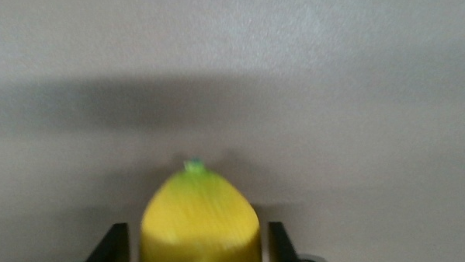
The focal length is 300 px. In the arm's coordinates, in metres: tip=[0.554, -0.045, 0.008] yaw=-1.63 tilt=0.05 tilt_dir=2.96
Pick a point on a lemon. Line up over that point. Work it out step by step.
Lemon: at (199, 253)
Where the gripper would land: (198, 232)
Offset right in the picture ≈ 0.002 m
Offset up in the picture ≈ 0.012 m, after correcting for the viewing angle (in raw pixels, the point is below the landing spot)
Picture right, in the arm's axes = (cos(yaw), sin(yaw)) = (cos(-1.63), sin(-1.63)) = (-0.059, -0.998)
Picture up, in the arm's axes = (-sin(yaw), cos(yaw)) = (0.998, -0.059)
Move = offset right × picture right + offset up × picture up = 0.002 × (-0.059, -0.998) + 0.012 × (0.998, -0.059) = (0.012, -0.003) m
Target = tip + move = (0.554, -0.045) + (0.012, -0.003) = (0.566, -0.048) m
Length of the move = √(0.012² + (-0.003)²) = 0.012 m
Lined up to begin with (within 0.02 m)? 0.012 < 0.02, so yes
